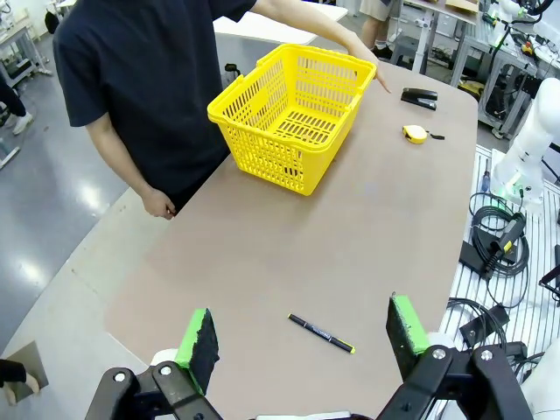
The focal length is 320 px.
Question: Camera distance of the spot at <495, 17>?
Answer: 1.876 metres

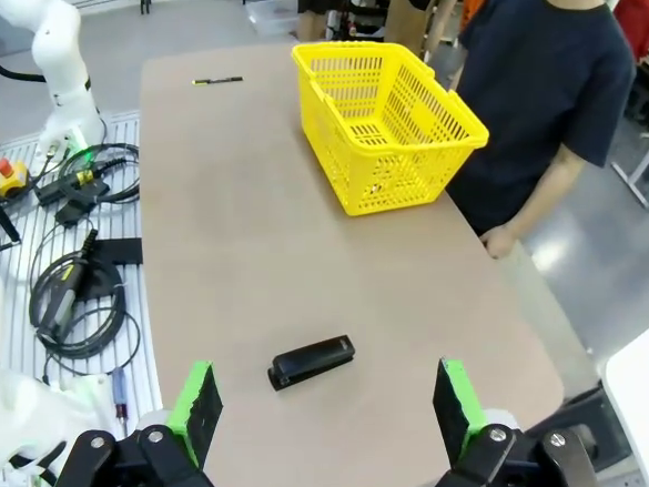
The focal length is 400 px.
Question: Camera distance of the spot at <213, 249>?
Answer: 0.643 metres

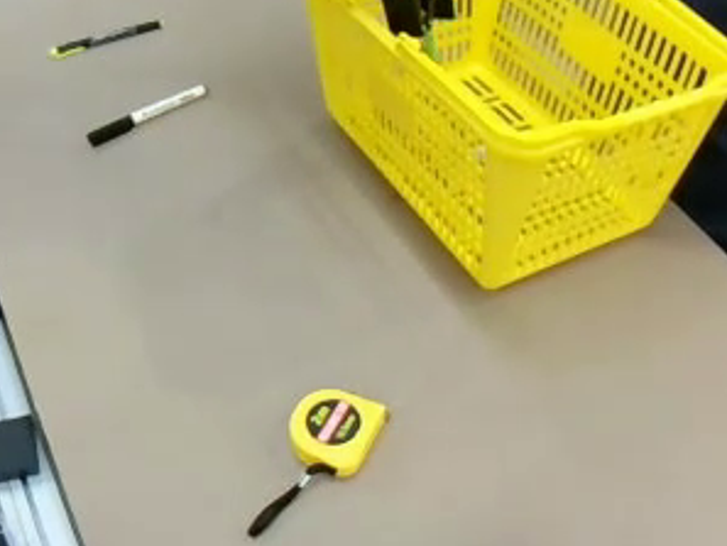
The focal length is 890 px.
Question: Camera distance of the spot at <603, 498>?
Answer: 0.597 metres

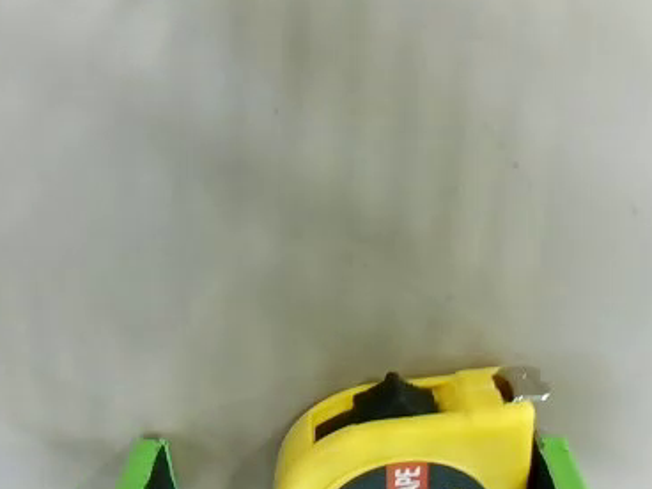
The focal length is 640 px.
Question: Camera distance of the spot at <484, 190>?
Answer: 0.126 metres

